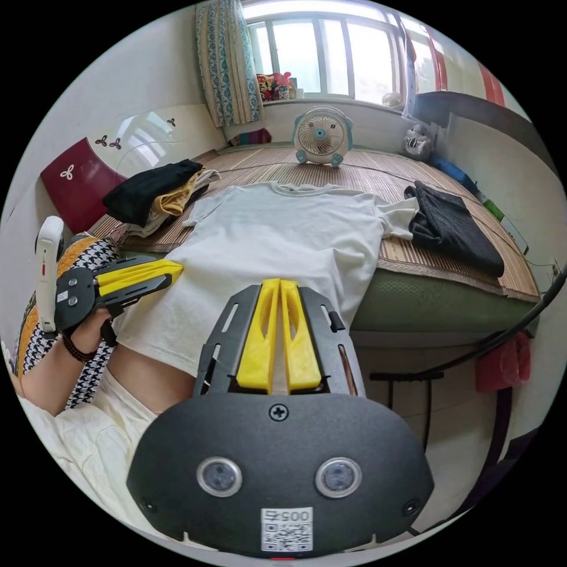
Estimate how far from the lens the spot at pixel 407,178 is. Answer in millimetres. 583 mm, roughly.
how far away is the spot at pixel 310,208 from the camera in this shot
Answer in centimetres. I'd estimate 42.7 cm.
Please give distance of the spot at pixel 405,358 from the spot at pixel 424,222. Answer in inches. 23.6 in
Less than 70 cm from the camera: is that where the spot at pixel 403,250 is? Yes
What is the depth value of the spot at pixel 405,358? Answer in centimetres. Approximately 60.0 cm.
